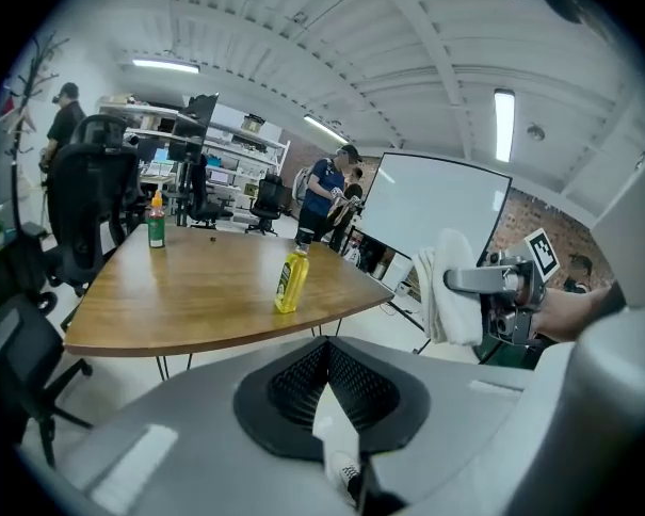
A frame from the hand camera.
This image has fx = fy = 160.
In terms of distance from the camera, does the yellow bottle located at [290, 279] exceed pixel [223, 209]? Yes or no?
No.
In terms of distance from the camera, does pixel [206, 196] exceed pixel [263, 247]? Yes or no?
Yes.
In terms of distance from the camera, does pixel [376, 262] exceed pixel [247, 277]? Yes or no?
Yes.
In terms of distance from the camera, does pixel [332, 317] exceed pixel [308, 255]? Yes or no?
No.
